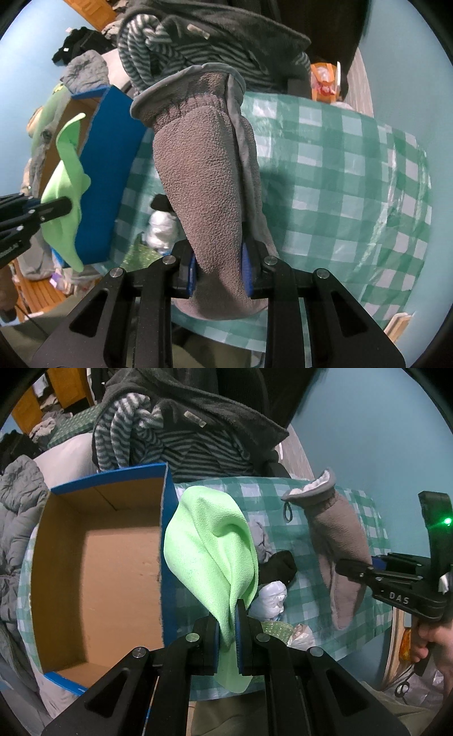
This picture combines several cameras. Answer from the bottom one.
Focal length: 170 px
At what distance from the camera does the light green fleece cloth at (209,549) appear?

11.6 centimetres

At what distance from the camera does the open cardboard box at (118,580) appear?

25.2 centimetres

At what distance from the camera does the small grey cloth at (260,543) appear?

24.2 centimetres

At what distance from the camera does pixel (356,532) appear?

14.4 centimetres

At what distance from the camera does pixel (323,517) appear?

15.7 centimetres

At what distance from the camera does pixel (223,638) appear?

9.9 centimetres

